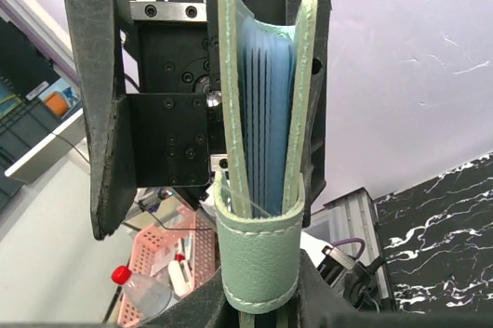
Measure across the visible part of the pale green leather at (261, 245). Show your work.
Real span ≈ 1.7 cm
Opposite edges: (219, 242), (299, 248)
Apparent span = √((299 - 219)² + (248 - 242)²) = 80 px
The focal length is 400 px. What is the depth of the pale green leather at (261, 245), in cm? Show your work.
Distance = focal length · real span / apparent span = 400 · 1.7 / 80 = 8.5 cm
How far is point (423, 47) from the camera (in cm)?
65.7
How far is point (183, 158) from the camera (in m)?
0.216
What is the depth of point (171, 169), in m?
0.216
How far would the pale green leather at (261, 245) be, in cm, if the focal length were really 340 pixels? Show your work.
Distance = focal length · real span / apparent span = 340 · 1.7 / 80 = 7.2 cm
